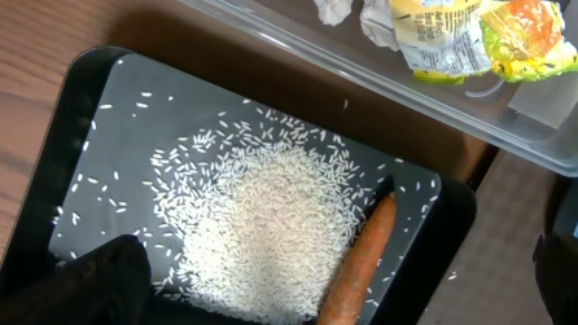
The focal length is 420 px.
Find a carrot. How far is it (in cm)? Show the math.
Pixel: (349, 289)
Endpoints: (343, 261), (373, 273)
Size in the image = √((373 - 343)² + (273 - 261)²) = 32 px
Actual size ≈ 2.4 cm
Depth = focal length · actual size / size in the image = 420 · 2.4 / 32 = 31.5 cm
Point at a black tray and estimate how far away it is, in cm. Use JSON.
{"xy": [112, 73], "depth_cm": 26.6}
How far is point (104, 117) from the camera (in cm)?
27.2
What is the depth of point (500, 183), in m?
0.334
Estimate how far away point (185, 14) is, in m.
0.268
